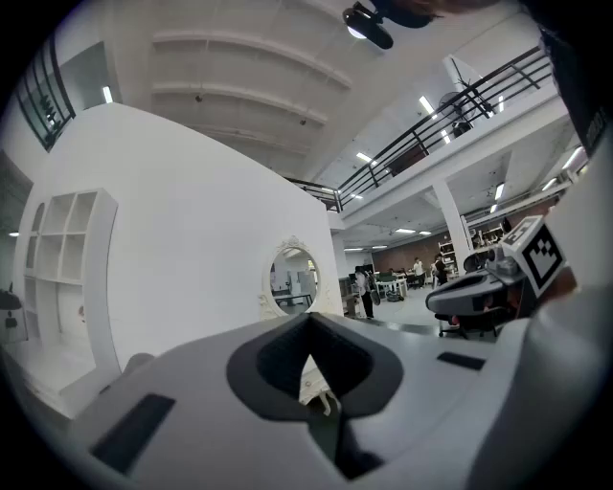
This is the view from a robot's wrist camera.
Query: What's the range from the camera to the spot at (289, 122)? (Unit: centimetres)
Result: about 367.7 centimetres
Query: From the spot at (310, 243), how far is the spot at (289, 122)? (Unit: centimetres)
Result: about 442.0 centimetres
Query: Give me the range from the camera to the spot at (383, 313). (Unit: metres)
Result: about 4.219 metres
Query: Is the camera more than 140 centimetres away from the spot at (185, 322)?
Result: no
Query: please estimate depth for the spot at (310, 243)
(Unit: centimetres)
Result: about 136.8 centimetres
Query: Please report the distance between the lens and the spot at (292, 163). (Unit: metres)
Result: about 5.321 metres
